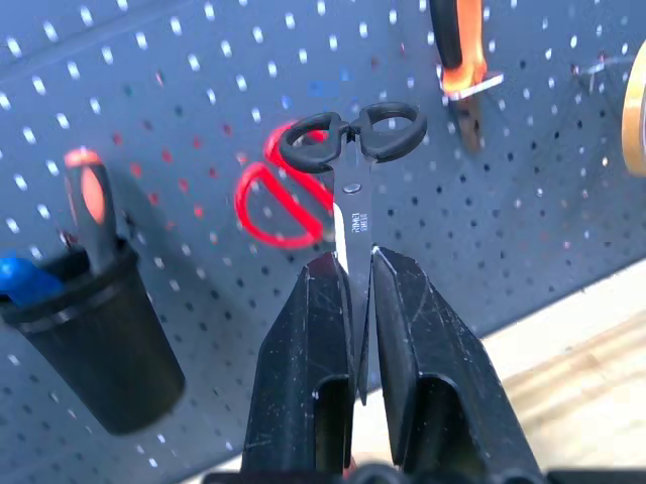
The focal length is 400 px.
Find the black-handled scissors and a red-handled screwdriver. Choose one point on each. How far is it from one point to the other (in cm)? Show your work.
Black-handled scissors: pixel (382, 146), depth ≈ 14.1 cm
Red-handled screwdriver: pixel (86, 178), depth ≈ 25.4 cm
Difference across the image ≈ 17.2 cm
Depth difference = 25.4 - 14.1 = 11.3 cm
Distance = √(difference across the image² + depth difference²) = √(17.2² + 11.3²) = 20.6 cm
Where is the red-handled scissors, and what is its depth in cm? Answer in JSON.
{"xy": [256, 171], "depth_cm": 30.0}
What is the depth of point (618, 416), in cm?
31.9
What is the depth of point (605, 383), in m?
0.346
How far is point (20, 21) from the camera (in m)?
0.243
